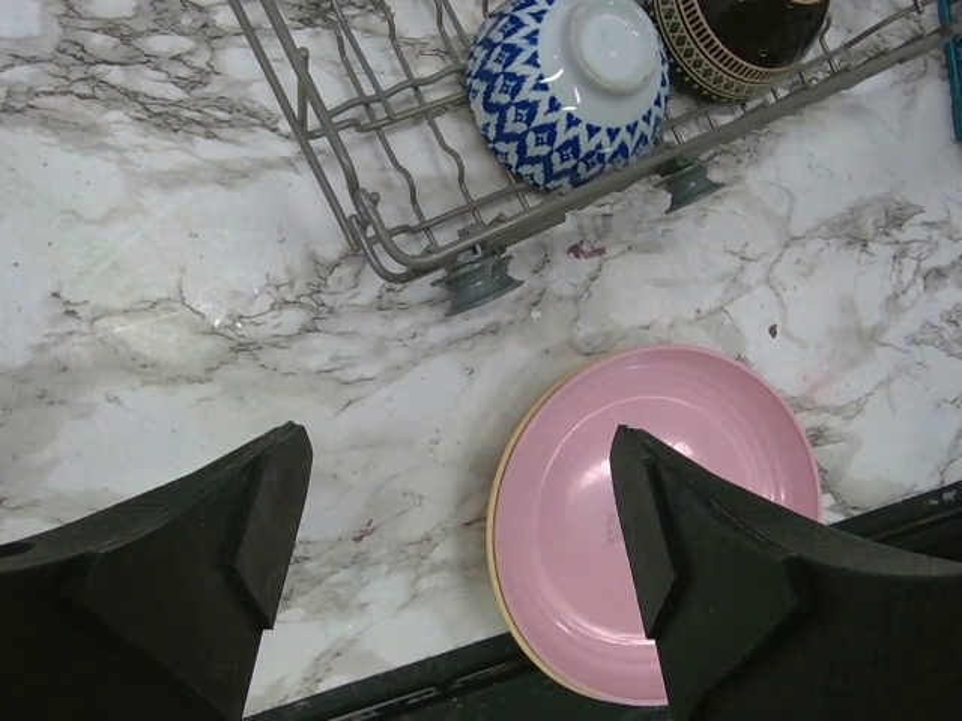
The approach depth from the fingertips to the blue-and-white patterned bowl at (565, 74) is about 20.7 cm.
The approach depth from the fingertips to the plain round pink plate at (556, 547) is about 5.3 cm.
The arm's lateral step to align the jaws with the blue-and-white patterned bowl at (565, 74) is 4.5 cm to the right.
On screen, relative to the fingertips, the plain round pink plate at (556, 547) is lower.
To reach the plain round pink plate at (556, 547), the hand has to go right.
